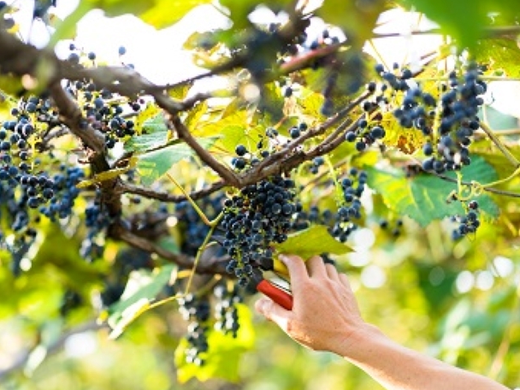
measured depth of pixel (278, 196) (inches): 68.4
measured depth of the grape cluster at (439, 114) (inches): 61.5
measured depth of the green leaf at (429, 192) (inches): 84.0
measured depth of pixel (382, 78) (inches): 62.4
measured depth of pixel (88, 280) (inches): 104.8
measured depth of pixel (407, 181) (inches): 85.2
